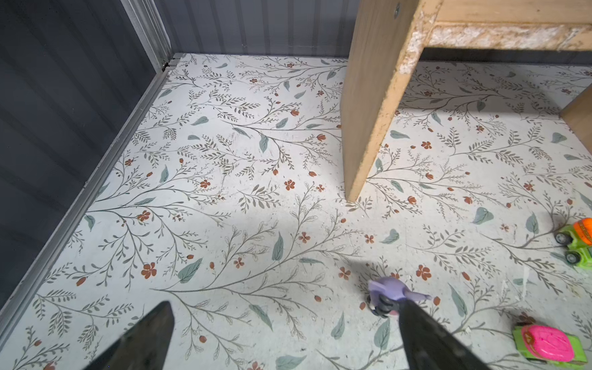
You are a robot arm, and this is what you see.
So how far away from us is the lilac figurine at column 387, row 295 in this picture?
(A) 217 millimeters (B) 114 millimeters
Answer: (A) 217 millimeters
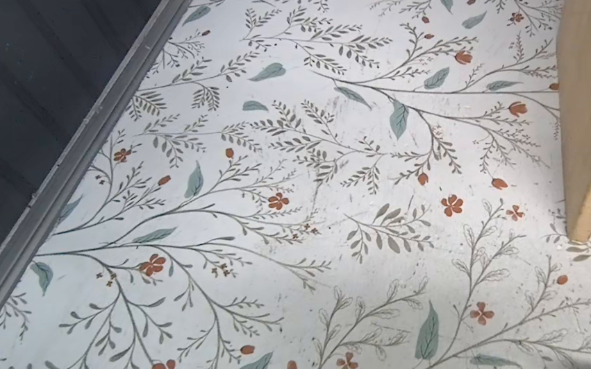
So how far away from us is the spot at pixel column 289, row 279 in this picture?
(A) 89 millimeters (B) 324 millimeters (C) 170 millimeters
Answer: (B) 324 millimeters
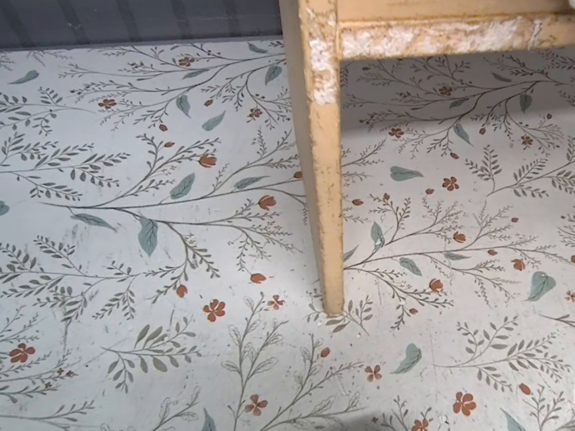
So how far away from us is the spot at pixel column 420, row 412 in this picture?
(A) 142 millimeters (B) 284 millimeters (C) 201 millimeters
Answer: (B) 284 millimeters
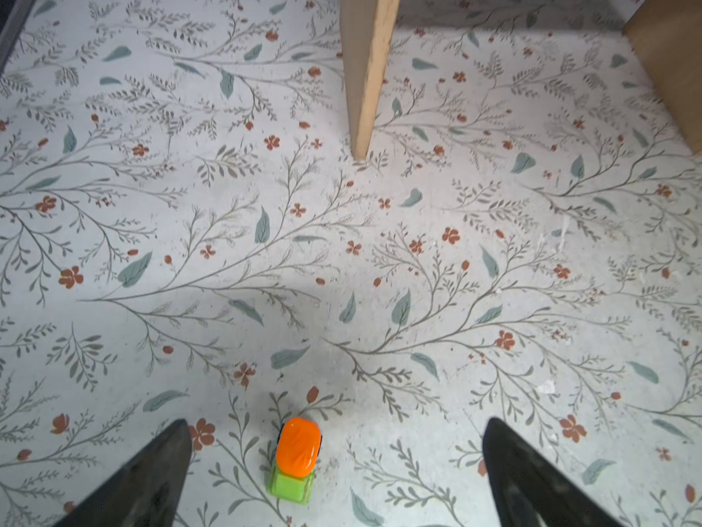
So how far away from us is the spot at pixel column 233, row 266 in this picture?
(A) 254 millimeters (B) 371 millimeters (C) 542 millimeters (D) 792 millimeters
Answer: (A) 254 millimeters
